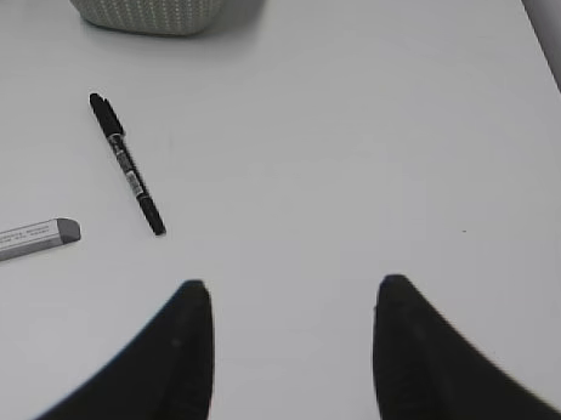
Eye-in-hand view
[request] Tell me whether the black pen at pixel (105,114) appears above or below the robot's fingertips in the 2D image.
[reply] above
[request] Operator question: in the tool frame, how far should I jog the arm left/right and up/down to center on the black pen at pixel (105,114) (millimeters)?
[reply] left 137 / down 55
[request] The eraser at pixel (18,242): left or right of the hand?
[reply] left
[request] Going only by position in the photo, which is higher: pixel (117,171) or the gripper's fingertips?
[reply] pixel (117,171)
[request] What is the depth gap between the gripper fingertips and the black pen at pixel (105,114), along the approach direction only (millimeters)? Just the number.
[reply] 336
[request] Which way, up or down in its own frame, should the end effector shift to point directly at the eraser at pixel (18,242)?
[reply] down
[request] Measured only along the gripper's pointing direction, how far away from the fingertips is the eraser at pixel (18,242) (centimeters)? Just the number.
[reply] 23.4
